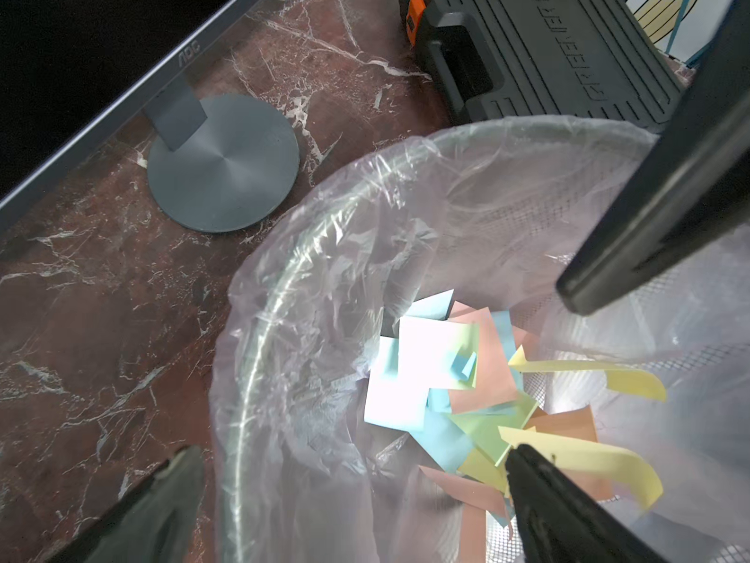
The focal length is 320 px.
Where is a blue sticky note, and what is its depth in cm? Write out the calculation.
Position in the image: (441, 437)
Opposite edges: (428, 454), (455, 425)
Apparent size = √((455 − 428)² + (454 − 425)²) = 40 px
Physical size ≈ 3.2 cm
Distance = focal length × physical size / apparent size = 320 × 3.2 / 40 = 25.6 cm
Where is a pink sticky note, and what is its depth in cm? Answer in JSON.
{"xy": [466, 490], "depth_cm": 25.6}
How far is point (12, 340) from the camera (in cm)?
36.4
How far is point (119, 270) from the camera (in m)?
0.390
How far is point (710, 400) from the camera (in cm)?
14.8
